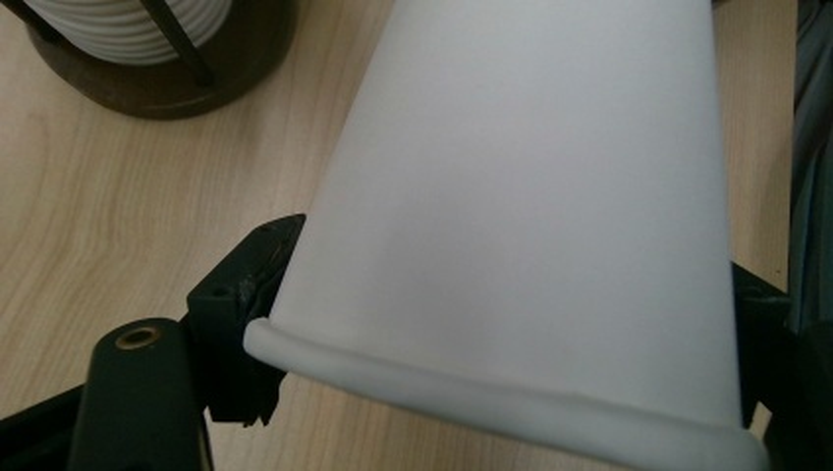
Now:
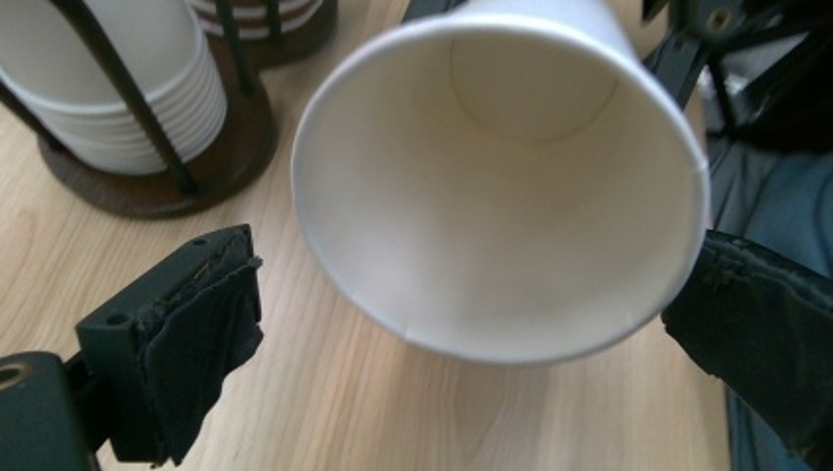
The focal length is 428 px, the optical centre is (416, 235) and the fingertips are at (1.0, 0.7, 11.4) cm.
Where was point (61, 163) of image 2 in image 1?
[59, 57]
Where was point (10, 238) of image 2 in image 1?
[25, 144]
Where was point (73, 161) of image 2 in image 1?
[72, 53]
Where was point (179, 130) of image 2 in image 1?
[185, 6]
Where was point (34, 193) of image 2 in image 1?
[37, 93]
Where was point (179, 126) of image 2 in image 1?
[185, 1]
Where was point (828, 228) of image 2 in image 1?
out of view
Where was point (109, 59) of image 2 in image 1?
out of view
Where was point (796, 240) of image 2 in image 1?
out of view
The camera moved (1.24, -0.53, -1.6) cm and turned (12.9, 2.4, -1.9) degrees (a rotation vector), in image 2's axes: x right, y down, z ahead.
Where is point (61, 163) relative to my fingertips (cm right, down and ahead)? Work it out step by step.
Match in image 1: (59, 57)
Lens distortion: small, but the point shifts too little to triangulate reliably
Depth ~ 19.6 cm
Right of the camera = (x - centre x) * depth / focal length = (61 - 416) * 19.6 / 428 = -16.3 cm
Down from the camera = (y - centre y) * depth / focal length = (163 - 235) * 19.6 / 428 = -3.3 cm
From the fingertips = (right, down, depth) - fingertips = (-16.3, -3.3, 19.6) - (1.0, 0.7, 11.4) = (-17.3, -4.0, 8.2) cm
Between the fingers? no
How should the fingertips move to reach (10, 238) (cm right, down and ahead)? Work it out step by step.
Match in image 1: (25, 144)
Lens distortion: small, but the point shifts too little to triangulate reliably
Depth ~ 19.2 cm
Right of the camera ~ -18.4 cm
Down from the camera ~ 0.1 cm
From the fingertips = (right, down, depth) - fingertips = (-18.4, 0.1, 19.2) - (1.0, 0.7, 11.4) = (-19.4, -0.6, 7.8) cm
Between the fingers? no
